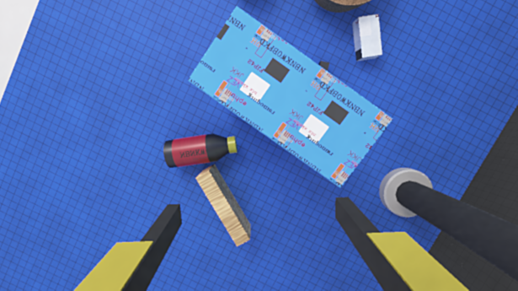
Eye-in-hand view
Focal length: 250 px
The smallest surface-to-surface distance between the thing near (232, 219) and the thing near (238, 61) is 11.2 centimeters.
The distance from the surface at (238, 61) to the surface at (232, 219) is 29.7 centimeters.
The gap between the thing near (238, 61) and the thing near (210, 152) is 4.2 centimeters.
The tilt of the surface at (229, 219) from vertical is 90°.
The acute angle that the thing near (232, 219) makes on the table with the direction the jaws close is 63°.
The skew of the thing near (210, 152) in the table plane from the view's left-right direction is 8°.
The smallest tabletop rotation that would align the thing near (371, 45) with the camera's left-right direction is 82°.
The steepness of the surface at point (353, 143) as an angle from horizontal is 0°.
